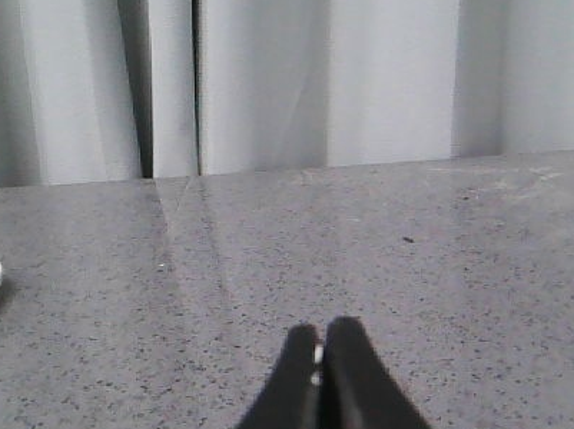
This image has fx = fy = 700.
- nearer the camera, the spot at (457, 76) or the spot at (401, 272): spot at (401, 272)
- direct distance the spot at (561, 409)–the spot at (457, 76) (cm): 39.9
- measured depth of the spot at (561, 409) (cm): 29.3
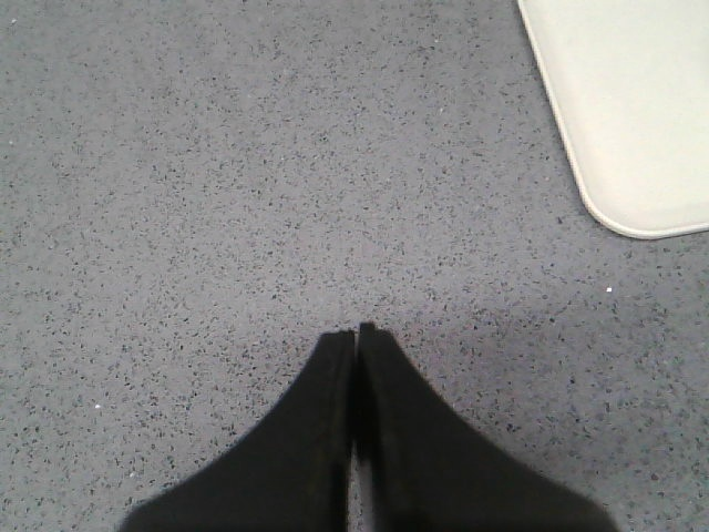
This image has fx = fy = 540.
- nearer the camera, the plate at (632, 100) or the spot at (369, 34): plate at (632, 100)
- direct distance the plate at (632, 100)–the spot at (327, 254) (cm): 21.4
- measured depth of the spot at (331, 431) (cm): 7.9
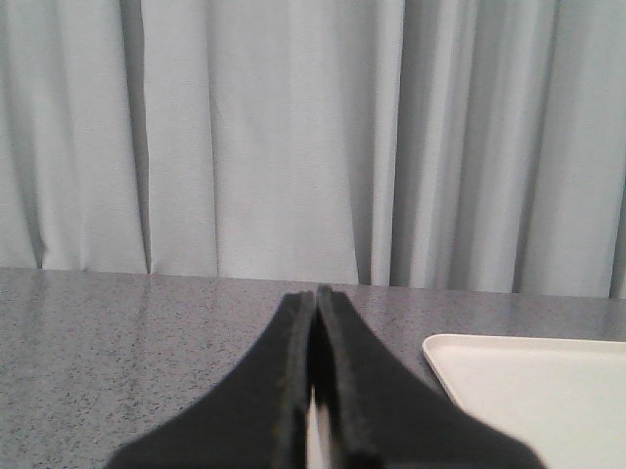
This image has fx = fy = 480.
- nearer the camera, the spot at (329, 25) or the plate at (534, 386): plate at (534, 386)
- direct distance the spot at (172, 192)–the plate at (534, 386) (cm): 45.3
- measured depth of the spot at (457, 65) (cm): 63.7
